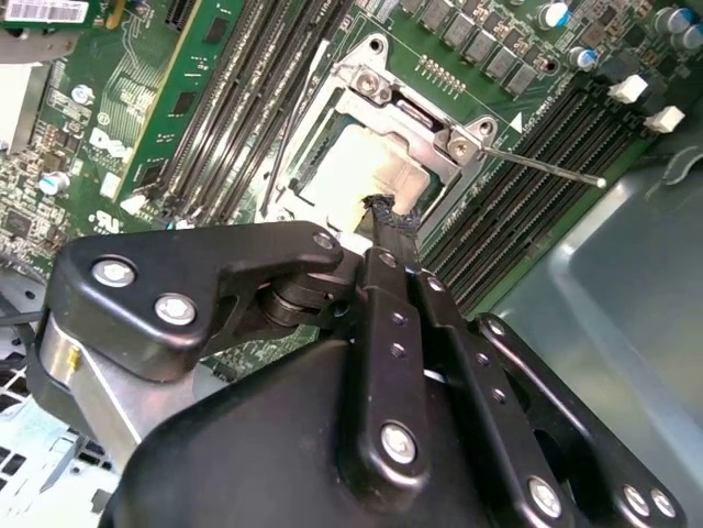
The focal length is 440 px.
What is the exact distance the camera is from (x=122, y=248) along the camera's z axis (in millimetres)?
77

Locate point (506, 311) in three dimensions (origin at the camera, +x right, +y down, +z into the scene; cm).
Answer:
(7.7, 2.4, 21.3)

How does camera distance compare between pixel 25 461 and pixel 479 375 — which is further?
pixel 25 461

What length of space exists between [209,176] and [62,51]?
68 mm

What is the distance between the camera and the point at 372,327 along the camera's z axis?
0.282 ft

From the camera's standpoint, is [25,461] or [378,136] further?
[25,461]

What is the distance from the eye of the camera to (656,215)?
168 millimetres

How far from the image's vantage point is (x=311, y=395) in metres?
0.073

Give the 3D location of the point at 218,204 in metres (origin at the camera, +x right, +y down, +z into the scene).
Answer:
(-0.060, -0.026, 0.199)

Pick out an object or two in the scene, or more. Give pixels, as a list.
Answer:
- thin locking lever (538,166)

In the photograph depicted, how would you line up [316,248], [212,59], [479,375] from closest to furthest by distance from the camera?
[479,375] < [316,248] < [212,59]

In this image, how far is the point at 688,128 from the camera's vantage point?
6.73 inches

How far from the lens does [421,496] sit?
0.211 ft

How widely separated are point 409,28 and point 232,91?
2.90 inches

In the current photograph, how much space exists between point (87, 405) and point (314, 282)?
0.178ft

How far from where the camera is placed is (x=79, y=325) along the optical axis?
6.8cm

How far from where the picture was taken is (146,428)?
0.063 m

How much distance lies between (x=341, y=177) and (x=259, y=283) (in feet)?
0.324
